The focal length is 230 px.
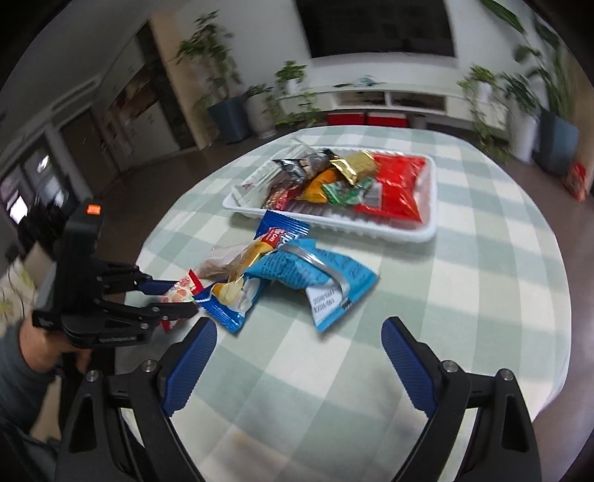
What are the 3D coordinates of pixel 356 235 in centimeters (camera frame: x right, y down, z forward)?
(6.5, -2.3, 24.6)

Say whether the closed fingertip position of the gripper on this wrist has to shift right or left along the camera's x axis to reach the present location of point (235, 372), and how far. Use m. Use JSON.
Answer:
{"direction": "left", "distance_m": 0.054}

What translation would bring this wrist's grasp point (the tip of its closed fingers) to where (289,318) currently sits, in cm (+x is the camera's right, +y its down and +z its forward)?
(-0.9, 1.8, 6.7)

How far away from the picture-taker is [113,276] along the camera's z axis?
19.1 centimetres

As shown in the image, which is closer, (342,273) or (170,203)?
(342,273)

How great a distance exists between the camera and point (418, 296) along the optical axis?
0.587ft

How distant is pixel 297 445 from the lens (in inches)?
4.70

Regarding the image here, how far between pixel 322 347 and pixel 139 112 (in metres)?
4.169

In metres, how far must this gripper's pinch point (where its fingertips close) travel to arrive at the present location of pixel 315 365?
0.059

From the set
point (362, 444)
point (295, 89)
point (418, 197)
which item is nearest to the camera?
point (362, 444)

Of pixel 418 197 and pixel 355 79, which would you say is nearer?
pixel 418 197

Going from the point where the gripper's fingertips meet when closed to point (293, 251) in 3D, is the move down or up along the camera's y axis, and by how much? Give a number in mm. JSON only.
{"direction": "up", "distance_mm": 41}

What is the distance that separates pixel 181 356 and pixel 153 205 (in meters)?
2.271

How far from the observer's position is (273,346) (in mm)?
181

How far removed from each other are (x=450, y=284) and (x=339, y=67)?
2.239 m

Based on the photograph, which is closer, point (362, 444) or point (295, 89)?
point (362, 444)

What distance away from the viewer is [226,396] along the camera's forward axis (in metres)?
0.154

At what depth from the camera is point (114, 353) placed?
20.1cm

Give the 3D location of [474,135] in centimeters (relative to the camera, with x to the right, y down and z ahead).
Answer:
(143.3, -98.4, 122.1)

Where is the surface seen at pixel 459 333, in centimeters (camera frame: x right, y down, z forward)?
(13.3, 6.3, 14.5)

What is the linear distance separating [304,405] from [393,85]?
213.3cm

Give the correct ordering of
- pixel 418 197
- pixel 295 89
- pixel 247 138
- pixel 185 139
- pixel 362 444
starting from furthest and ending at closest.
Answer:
pixel 185 139 → pixel 247 138 → pixel 295 89 → pixel 418 197 → pixel 362 444

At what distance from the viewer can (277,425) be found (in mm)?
132

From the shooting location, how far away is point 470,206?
9.18 inches

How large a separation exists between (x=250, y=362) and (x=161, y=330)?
123mm

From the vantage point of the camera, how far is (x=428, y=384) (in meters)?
0.063

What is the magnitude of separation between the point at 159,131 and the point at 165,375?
12.513 feet
